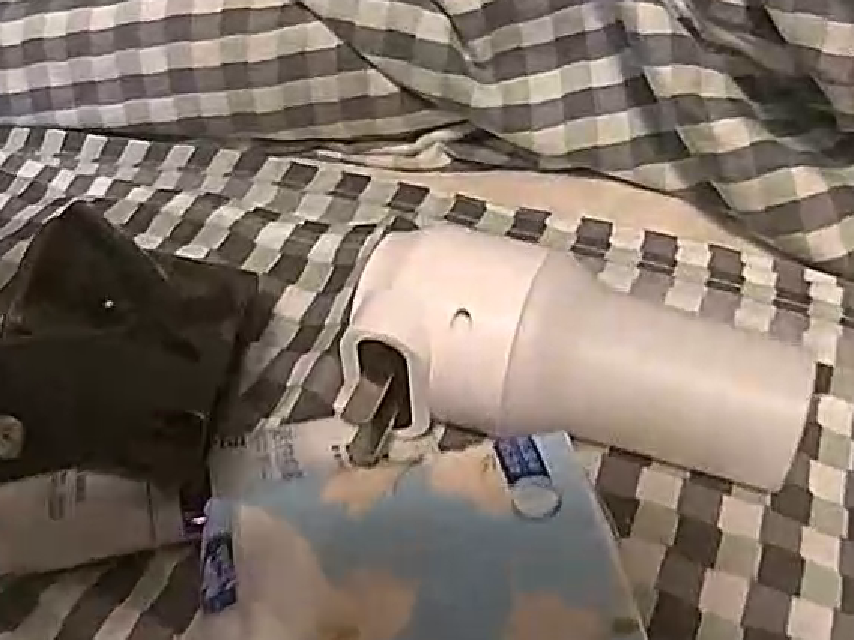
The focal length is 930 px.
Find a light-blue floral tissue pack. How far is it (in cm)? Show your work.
Position in the image: (396, 601)
Edge pixels: (208, 631), (619, 562)
Size in the image = sqrt((619 - 208)**2 + (631 - 562)**2) = 417 px
Real size ~ 7.2 cm
Depth = focal length * real size / size in the image = 930 * 7.2 / 417 = 16.1 cm
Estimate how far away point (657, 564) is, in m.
0.18
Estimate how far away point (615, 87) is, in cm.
25.8
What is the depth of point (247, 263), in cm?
25.7
